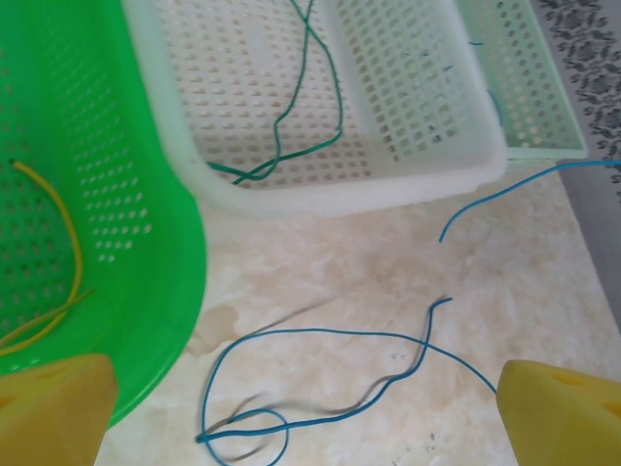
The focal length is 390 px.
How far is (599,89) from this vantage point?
0.613 metres

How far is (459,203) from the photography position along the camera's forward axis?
1.419 feet

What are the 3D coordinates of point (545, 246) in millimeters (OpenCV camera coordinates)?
(311, 18, 511)

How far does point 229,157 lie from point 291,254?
85mm

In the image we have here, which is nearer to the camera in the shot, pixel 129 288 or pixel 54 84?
pixel 129 288

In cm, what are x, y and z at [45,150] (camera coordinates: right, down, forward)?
(-15.1, -4.7, 21.5)

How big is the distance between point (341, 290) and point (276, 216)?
15.1cm

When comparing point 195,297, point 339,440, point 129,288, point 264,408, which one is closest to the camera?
point 195,297

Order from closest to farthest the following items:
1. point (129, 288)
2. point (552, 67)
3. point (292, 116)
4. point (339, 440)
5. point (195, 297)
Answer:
point (195, 297) → point (129, 288) → point (339, 440) → point (292, 116) → point (552, 67)

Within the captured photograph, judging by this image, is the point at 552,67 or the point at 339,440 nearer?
the point at 339,440

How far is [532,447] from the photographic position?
0.082 meters

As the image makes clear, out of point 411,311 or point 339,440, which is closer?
point 339,440

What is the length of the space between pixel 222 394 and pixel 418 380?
0.173m

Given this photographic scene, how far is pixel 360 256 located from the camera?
0.331 metres

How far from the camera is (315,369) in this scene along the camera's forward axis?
277 mm

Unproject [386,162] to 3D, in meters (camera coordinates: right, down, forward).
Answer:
(0.070, -0.066, 0.360)

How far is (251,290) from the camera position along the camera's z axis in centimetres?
26.7

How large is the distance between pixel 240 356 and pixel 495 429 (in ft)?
0.876

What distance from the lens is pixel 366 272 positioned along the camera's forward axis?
329 millimetres

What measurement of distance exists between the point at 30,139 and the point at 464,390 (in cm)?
38.6

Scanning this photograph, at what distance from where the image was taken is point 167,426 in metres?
0.215

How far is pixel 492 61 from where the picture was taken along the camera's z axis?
1.757 ft

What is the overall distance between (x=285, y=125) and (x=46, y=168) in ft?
0.569
